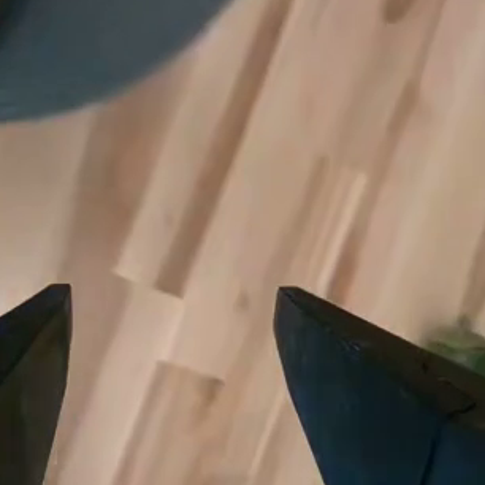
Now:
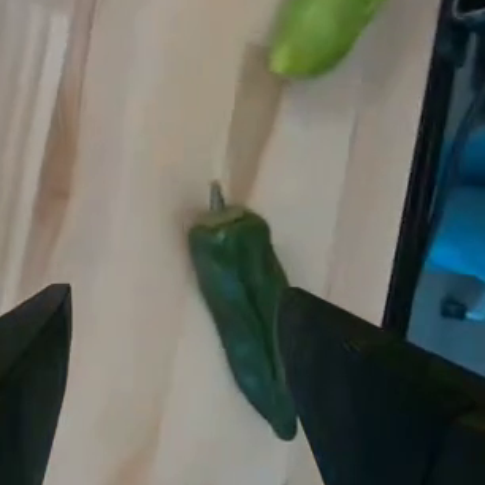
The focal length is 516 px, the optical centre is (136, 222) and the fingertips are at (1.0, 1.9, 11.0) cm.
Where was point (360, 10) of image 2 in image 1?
out of view
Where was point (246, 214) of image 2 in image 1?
[483, 344]
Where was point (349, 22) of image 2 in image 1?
out of view
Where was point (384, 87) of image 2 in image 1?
out of view
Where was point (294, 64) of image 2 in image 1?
out of view
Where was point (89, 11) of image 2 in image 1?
[382, 170]
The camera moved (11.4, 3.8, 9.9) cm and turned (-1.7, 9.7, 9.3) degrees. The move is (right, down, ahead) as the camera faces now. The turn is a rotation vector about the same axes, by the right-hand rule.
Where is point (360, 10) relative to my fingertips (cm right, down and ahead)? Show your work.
Match in image 1: out of view, so can't triangulate
Estimated depth ≈ 25.4 cm
Right of the camera ≈ 11.2 cm
Down from the camera ≈ -10.6 cm
Offset = (right, down, depth) - fingertips = (11.2, -10.6, 25.4) - (1.0, 1.9, 11.0) = (10.2, -12.5, 14.4) cm
Between the fingers? no
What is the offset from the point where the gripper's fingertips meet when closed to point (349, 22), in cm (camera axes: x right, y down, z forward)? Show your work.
Match in image 1: out of view, so can't triangulate
Estimated depth ≈ 25.3 cm
Right of the camera ≈ 10.6 cm
Down from the camera ≈ -9.9 cm
Offset = (right, down, depth) - fingertips = (10.6, -9.9, 25.3) - (1.0, 1.9, 11.0) = (9.6, -11.8, 14.3) cm
Between the fingers? no
